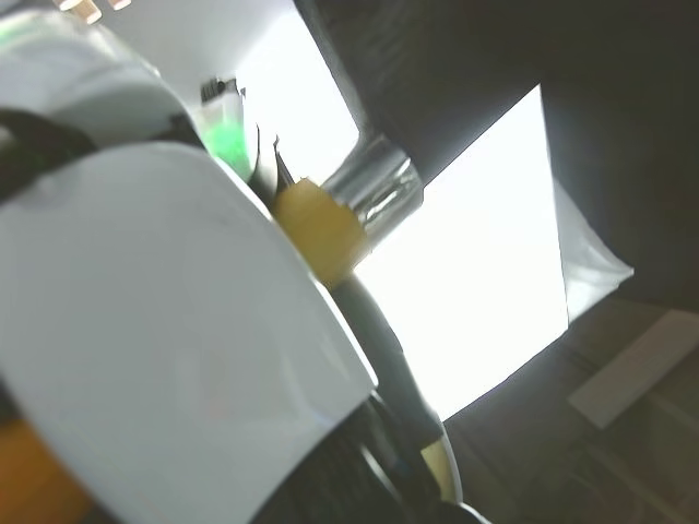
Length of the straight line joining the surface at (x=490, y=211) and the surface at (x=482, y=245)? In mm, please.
Around 48mm, point to point.

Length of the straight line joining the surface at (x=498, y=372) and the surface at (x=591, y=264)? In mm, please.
Around 244mm, point to point.

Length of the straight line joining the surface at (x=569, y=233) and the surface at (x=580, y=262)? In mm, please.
Around 64mm, point to point.

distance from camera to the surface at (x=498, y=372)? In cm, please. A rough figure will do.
About 66cm.

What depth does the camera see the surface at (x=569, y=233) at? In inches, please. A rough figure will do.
Somewhere near 22in.

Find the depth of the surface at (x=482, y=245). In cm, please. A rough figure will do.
50cm or so.

